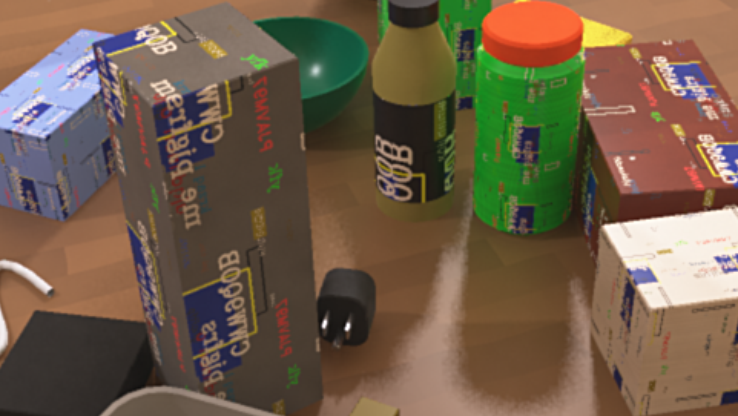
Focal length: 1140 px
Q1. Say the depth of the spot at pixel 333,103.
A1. Estimated at 772 mm.

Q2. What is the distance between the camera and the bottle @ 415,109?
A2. Somewhere near 674 mm.

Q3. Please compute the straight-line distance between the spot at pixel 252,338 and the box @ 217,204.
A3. 85 mm or so.

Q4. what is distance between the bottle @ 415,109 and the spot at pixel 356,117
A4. ~157 mm

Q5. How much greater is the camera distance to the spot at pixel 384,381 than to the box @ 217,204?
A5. The gap is 116 mm.

